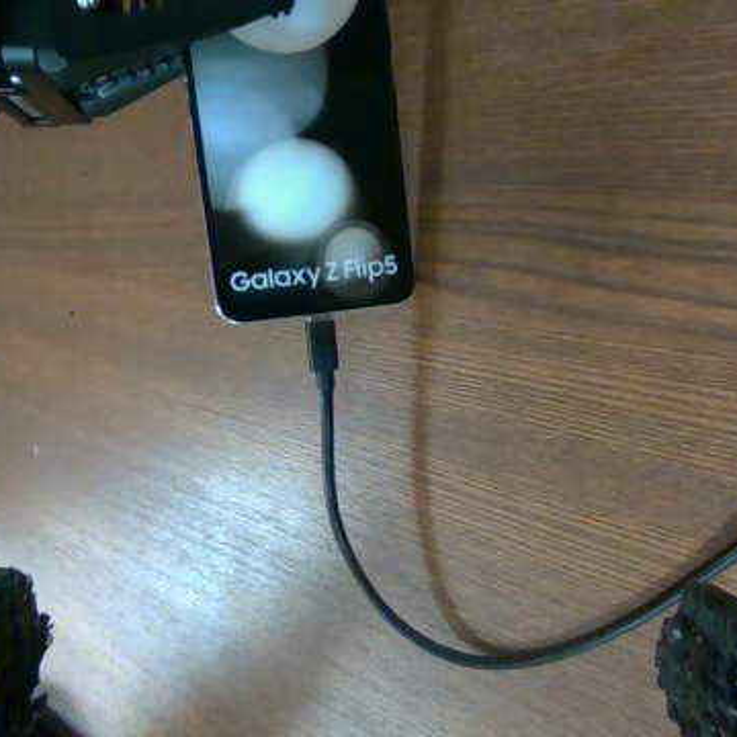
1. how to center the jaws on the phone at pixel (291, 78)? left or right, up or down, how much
Left by 2.4 centimeters; up by 6.7 centimeters.
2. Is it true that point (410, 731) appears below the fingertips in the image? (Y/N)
Y.
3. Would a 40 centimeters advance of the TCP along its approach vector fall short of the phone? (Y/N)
N.
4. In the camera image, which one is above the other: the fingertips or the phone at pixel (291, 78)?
The phone at pixel (291, 78).
